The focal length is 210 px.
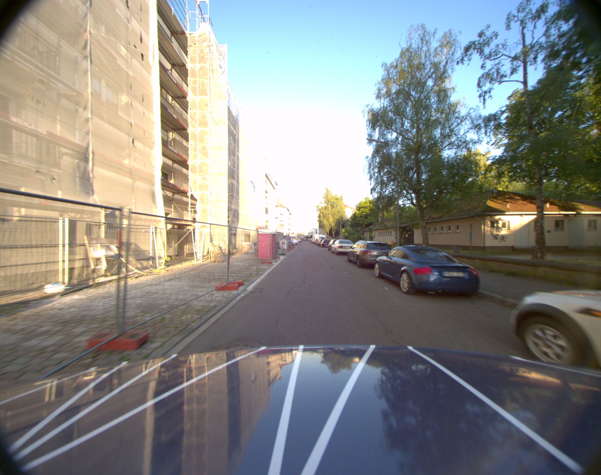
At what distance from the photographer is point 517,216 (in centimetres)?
1745

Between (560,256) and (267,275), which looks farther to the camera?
(560,256)

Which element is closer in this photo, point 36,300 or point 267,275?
point 36,300

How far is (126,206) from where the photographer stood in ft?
33.8

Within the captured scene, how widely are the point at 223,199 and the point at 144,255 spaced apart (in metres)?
6.27

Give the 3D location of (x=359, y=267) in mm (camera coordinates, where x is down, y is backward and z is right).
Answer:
(1404, -10842, 2957)

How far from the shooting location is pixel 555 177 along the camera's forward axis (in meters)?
9.80

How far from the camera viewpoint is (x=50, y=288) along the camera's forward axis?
5950 mm

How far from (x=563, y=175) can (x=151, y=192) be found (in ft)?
66.8

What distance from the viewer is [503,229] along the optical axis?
57.9 feet

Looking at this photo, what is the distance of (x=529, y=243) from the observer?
57.2ft

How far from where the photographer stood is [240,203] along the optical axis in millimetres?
23396

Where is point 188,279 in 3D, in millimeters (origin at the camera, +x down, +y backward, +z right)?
(1604, -8473, -4536)

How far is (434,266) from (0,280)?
1220 cm

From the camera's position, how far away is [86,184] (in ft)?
27.6

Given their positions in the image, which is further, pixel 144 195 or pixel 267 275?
pixel 144 195

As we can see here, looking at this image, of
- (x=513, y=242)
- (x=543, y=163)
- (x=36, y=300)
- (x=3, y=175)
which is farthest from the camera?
(x=513, y=242)

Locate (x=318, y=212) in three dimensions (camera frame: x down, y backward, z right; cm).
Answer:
(-872, -6742, 548)

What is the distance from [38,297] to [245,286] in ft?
17.3

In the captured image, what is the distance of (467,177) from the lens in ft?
39.8

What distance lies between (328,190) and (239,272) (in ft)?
181

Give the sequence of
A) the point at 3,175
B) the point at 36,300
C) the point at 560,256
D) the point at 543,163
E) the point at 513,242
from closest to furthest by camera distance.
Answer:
the point at 36,300
the point at 3,175
the point at 543,163
the point at 560,256
the point at 513,242

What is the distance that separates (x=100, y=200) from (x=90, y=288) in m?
3.22
